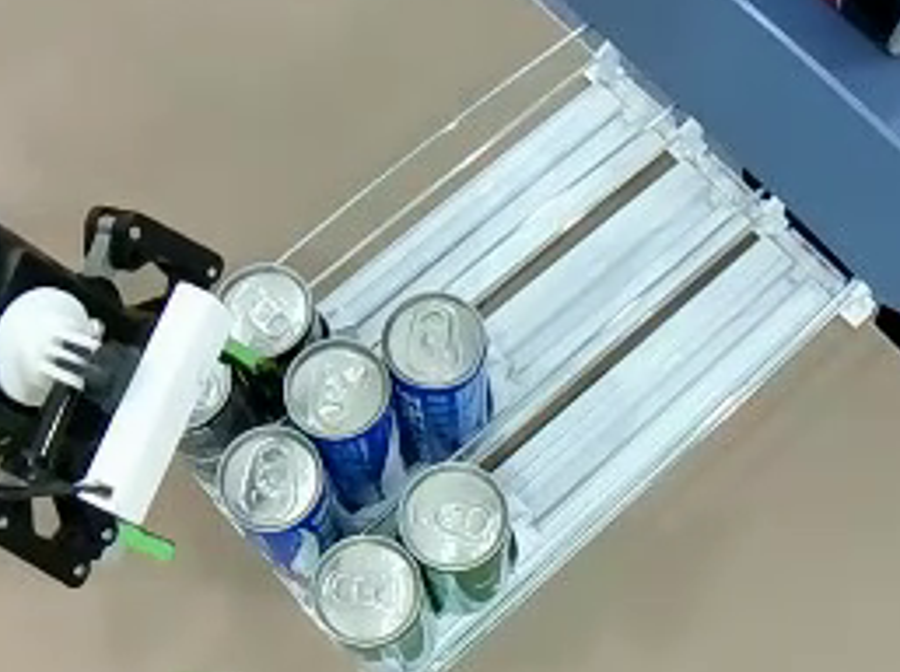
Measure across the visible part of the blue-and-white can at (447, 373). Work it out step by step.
Physical span: about 4.6 cm
Edge pixels: (393, 385), (486, 366)
Span in pixels = sqrt((486 - 393)^2 + (385 - 366)^2) = 95 px
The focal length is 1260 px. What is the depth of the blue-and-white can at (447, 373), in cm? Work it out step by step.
Distance from the camera = focal length * physical span / span in pixels = 1260 * 4.6 / 95 = 61.0 cm
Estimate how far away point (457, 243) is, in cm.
77.7
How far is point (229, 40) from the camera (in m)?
0.830
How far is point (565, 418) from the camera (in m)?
0.740
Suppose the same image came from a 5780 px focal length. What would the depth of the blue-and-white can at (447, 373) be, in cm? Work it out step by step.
Distance from the camera = focal length * physical span / span in pixels = 5780 * 4.6 / 95 = 279.9 cm
